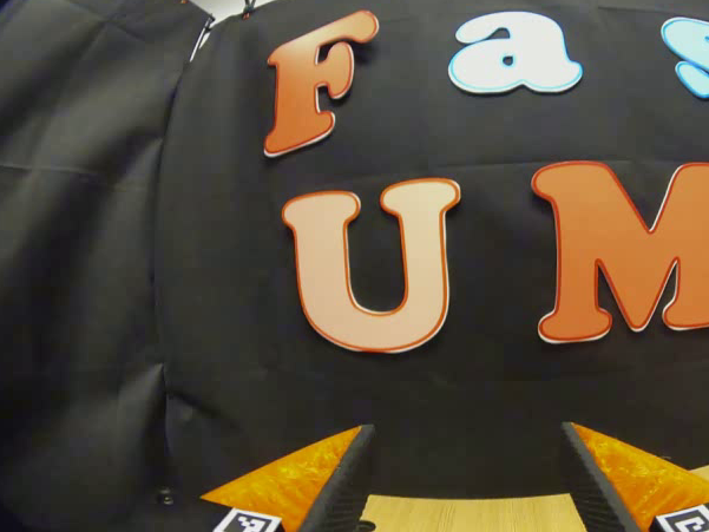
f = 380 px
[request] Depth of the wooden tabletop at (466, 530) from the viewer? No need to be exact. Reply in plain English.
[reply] In camera coordinates, the wooden tabletop at (466, 530) has a depth of 50 cm.
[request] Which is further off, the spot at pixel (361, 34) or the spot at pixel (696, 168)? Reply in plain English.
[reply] Comparing the spot at pixel (361, 34) with the spot at pixel (696, 168), the object at greater depth is the spot at pixel (361, 34).
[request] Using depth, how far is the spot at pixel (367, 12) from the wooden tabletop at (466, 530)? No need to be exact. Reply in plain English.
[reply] The spot at pixel (367, 12) and the wooden tabletop at (466, 530) are 108 cm apart.
